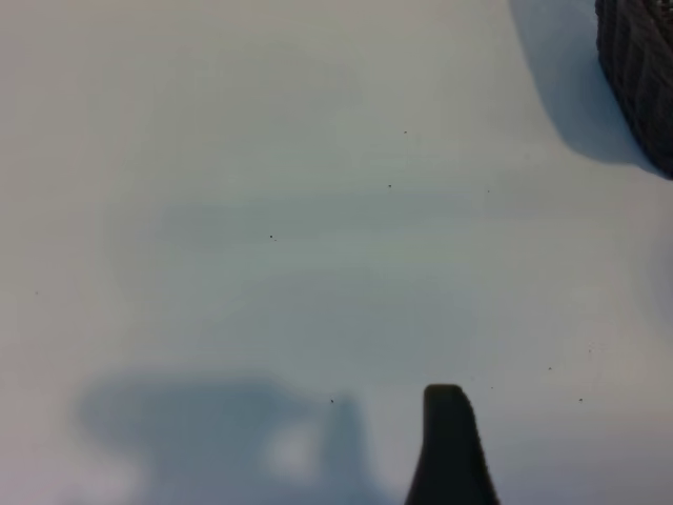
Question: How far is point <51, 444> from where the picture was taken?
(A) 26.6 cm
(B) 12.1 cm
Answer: A

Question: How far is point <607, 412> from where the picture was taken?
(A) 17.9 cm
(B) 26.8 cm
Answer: B

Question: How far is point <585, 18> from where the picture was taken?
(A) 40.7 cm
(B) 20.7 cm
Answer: A

